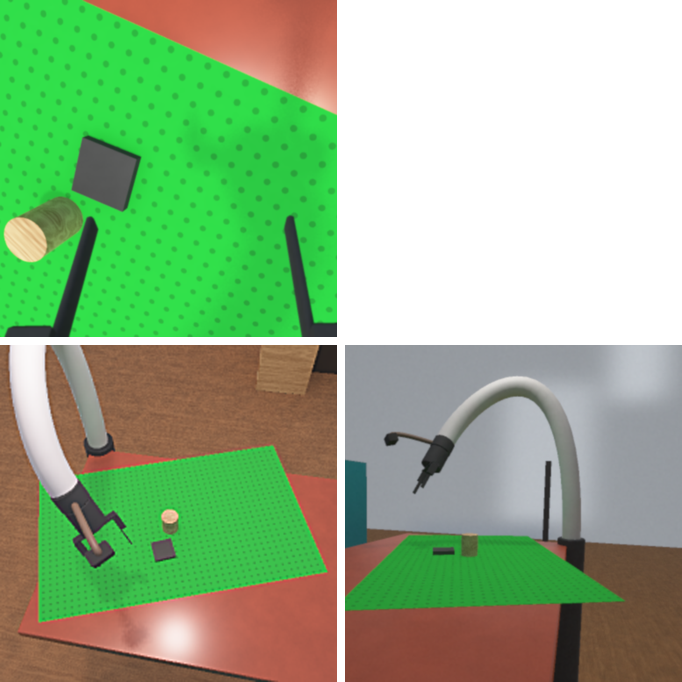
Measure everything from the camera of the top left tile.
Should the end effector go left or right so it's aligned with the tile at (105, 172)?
Left.

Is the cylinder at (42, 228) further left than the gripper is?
yes

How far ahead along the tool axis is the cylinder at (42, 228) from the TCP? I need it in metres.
Roughly 0.088 metres.

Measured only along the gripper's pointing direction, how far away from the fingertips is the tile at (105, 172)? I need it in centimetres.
The tile at (105, 172) is 13.5 centimetres ahead.

